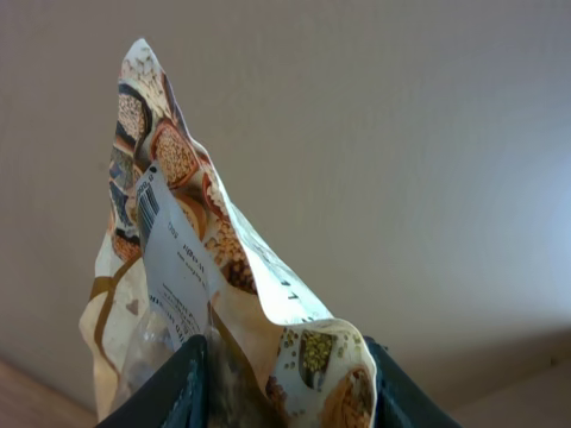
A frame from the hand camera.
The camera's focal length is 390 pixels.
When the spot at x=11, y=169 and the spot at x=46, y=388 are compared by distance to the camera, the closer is the spot at x=11, y=169.
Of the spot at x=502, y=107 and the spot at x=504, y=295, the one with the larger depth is the spot at x=504, y=295.
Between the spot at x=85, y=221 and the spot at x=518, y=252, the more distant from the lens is the spot at x=518, y=252.
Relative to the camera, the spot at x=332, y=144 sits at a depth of 32.9 cm.
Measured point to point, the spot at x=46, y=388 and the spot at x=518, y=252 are 58.0 cm apart.
